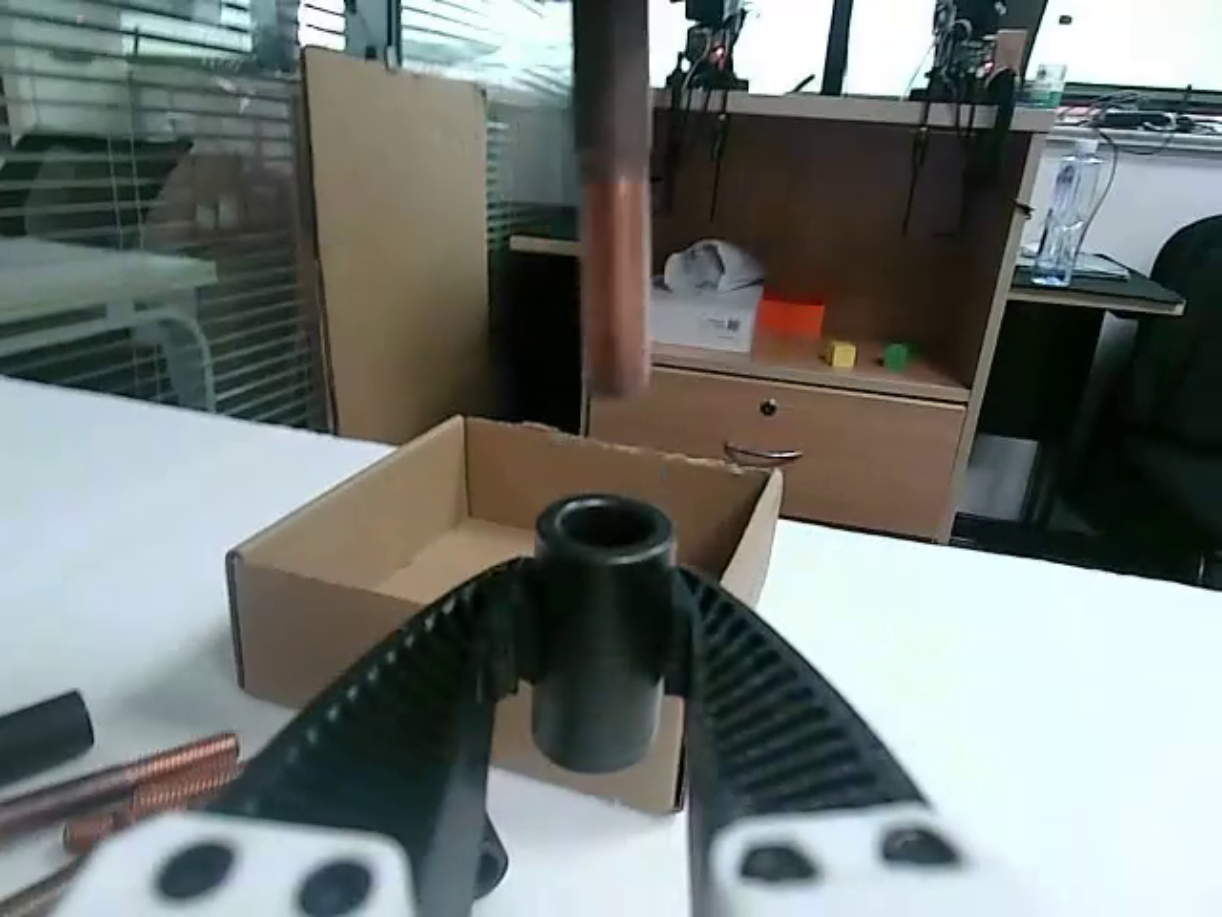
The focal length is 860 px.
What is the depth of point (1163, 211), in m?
1.85
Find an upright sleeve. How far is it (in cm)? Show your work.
Pixel: (602, 660)
Opposite edges: (600, 773), (607, 496)
Size in pixels = √((607 - 600)² + (773 - 496)²) = 277 px
Physical size ≈ 4.2 cm
Depth = focal length · physical size / size in pixels = 860 · 4.2 / 277 = 13.0 cm
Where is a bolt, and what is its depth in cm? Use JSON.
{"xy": [615, 191], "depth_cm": 11.1}
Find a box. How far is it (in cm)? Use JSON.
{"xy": [327, 598], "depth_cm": 26.0}
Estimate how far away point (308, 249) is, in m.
1.18
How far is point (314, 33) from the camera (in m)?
1.21
